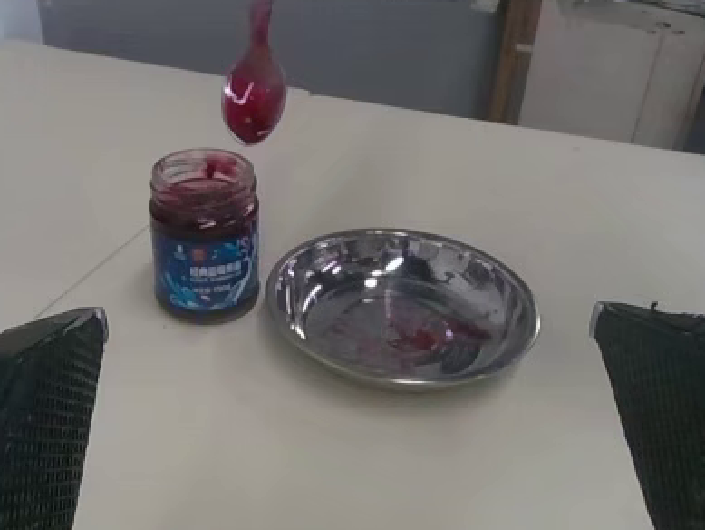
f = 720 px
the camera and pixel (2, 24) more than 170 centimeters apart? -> No.
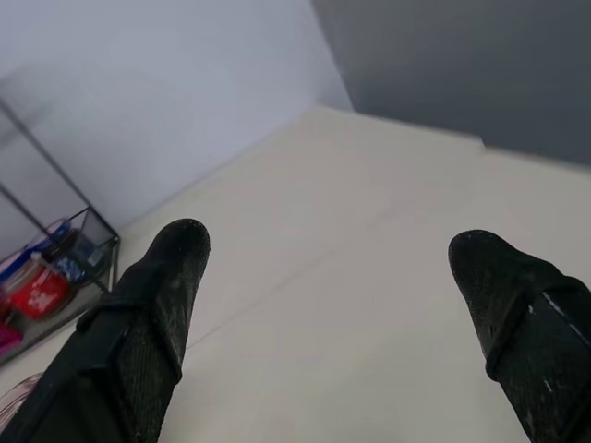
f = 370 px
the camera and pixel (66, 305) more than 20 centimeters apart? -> Yes.
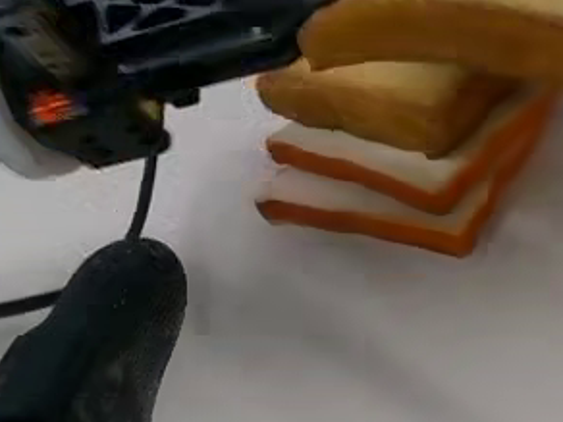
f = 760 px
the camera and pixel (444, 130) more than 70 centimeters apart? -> No.
